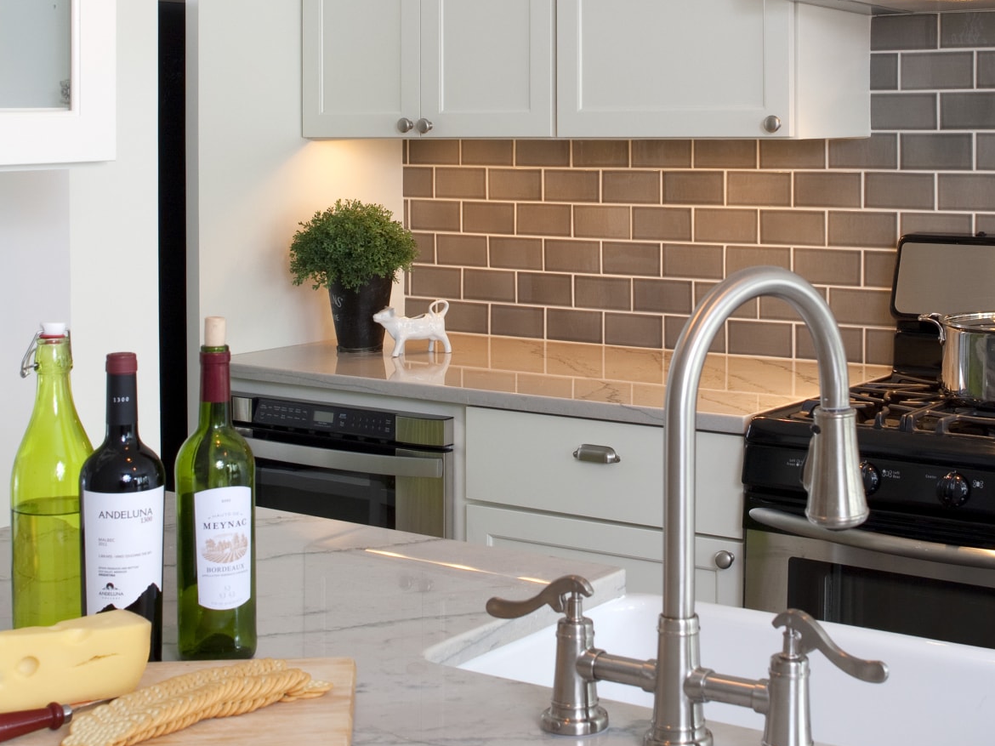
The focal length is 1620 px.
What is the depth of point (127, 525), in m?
1.434
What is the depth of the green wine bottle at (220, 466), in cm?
144.5
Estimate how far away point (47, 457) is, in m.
1.572
